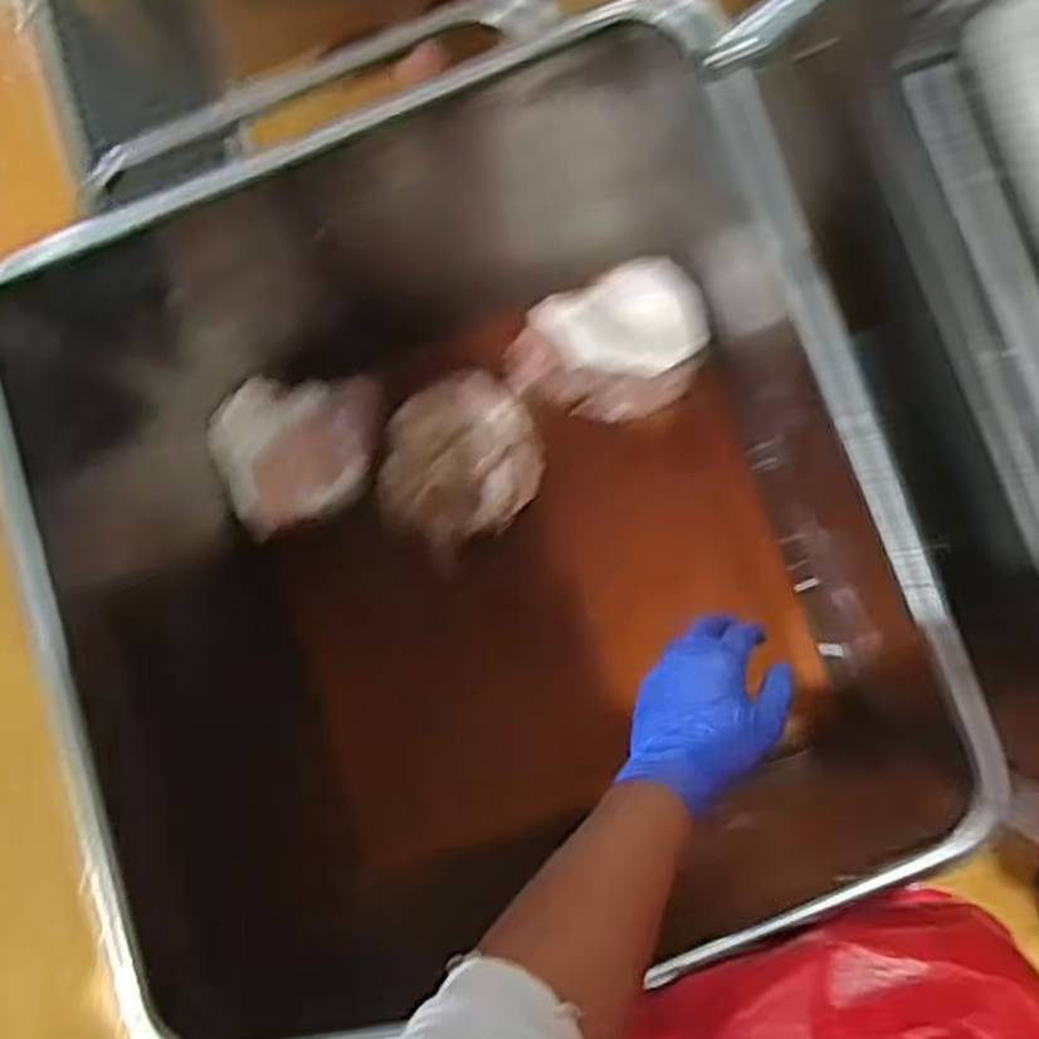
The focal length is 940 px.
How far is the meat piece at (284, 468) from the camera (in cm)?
114.3
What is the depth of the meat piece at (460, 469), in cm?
114.1
